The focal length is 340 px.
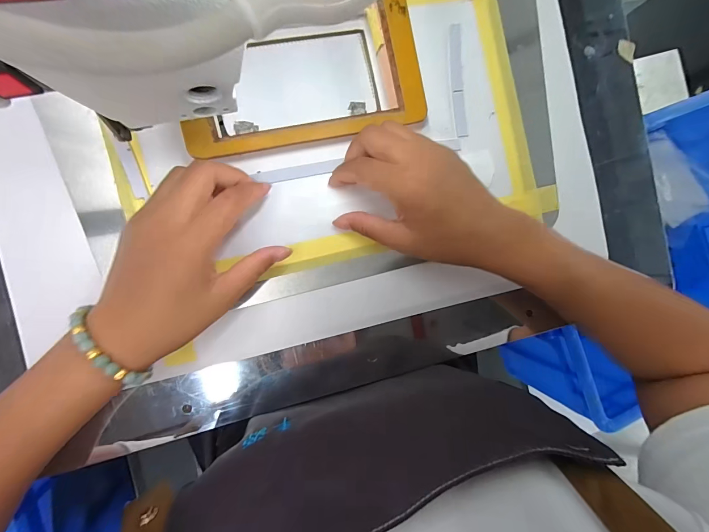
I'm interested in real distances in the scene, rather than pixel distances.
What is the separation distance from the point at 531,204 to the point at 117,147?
36.2 cm

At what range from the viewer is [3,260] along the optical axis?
258 mm

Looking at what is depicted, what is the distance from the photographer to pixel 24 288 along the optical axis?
0.886 ft

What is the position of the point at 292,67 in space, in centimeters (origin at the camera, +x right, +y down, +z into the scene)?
(-5.2, -16.8, 29.0)

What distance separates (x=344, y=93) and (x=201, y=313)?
0.715 ft

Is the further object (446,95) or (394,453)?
(446,95)

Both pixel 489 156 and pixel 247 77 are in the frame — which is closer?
pixel 247 77

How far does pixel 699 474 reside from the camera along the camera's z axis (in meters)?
0.215

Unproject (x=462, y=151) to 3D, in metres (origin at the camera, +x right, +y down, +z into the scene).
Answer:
(0.101, -0.107, 0.319)

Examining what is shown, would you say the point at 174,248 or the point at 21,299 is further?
the point at 21,299

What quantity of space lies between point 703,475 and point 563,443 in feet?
0.326

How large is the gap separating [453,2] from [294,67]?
163 mm

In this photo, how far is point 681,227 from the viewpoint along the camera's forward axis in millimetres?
646

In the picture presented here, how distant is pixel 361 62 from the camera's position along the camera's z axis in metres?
0.300

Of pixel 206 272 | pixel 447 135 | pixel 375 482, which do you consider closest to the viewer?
pixel 375 482

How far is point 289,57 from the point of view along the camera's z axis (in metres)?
0.287

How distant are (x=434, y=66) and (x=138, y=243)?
0.941 ft

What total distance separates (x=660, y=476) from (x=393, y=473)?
19.0 cm

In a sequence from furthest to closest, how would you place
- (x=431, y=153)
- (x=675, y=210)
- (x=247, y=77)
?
(x=675, y=210) → (x=247, y=77) → (x=431, y=153)

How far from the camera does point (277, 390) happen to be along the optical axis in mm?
336

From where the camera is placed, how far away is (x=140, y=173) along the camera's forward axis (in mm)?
274

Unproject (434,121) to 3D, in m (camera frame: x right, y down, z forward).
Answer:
(0.073, -0.133, 0.314)

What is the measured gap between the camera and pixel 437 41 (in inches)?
12.41
